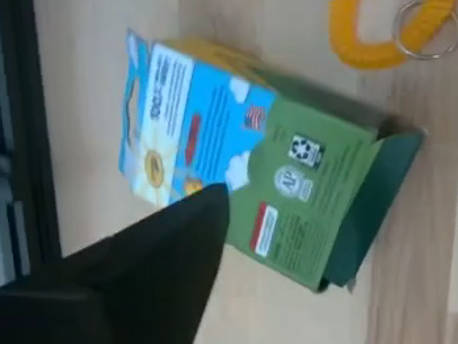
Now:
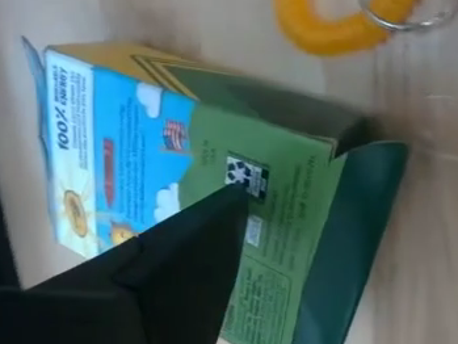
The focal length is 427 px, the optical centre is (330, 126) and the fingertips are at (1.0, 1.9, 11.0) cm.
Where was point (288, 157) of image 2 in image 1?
[342, 139]
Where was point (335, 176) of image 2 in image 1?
[373, 154]
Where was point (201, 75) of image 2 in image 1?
[276, 75]
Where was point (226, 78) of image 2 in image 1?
[292, 79]
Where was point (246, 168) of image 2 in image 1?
[307, 145]
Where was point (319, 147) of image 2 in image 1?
[364, 134]
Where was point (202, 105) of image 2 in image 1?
[282, 98]
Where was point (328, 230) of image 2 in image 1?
[361, 192]
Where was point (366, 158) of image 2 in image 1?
[396, 143]
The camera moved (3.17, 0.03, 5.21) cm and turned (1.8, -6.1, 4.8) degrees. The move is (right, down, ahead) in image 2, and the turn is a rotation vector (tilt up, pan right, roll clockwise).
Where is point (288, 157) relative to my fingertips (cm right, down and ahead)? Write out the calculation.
Same point in image 1: (342, 139)
Lens distortion: small
Corrected for the turn = (342, 139) rotated by (-1.8, 6.1, -4.8) degrees = (389, 150)
Disparity in x = 389 - 288 = 101 px
Pixels from centre = 389 - 330 = 59 px
Depth = (focal length * move right - pixels from centre * move ahead) / disparity = (427 * 3.17 - 59 * 5.21) / 101 = (1353.59 - 307.39) / 101 = 1046.2 / 101 = 10.4 cm
Right of the camera = (x - centre x) * depth / focal length = (288 - 330) * 10.4 / 427 = -1.0 cm
Down from the camera = (y - centre y) * depth / focal length = (157 - 126) * 10.4 / 427 = 0.8 cm
Offset = (right, down, depth) - fingertips = (-1.0, 0.8, 10.4) - (1.0, 1.9, 11.0) = (-2.0, -1.1, -0.6) cm
Is that point where the fingertips would close? maybe
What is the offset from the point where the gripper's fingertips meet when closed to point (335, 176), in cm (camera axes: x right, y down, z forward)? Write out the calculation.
Same point in image 1: (373, 154)
Lens distortion: small
Corrected for the turn = (373, 154) rotated by (-1.8, 6.1, -4.8) degrees = (423, 162)
Disparity in x = 423 - 335 = 88 px
Pixels from centre = 423 - 330 = 93 px
Depth = (focal length * move right - pixels from centre * move ahead) / disparity = (427 * 3.17 - 93 * 5.21) / 88 = (1353.59 - 484.53) / 88 = 869.06 / 88 = 9.9 cm
Right of the camera = (x - centre x) * depth / focal length = (335 - 330) * 9.9 / 427 = 0.1 cm
Down from the camera = (y - centre y) * depth / focal length = (176 - 126) * 9.9 / 427 = 1.2 cm
Offset = (right, down, depth) - fingertips = (0.1, 1.2, 9.9) - (1.0, 1.9, 11.0) = (-0.9, -0.7, -1.1) cm
Is that point where the fingertips would close? maybe
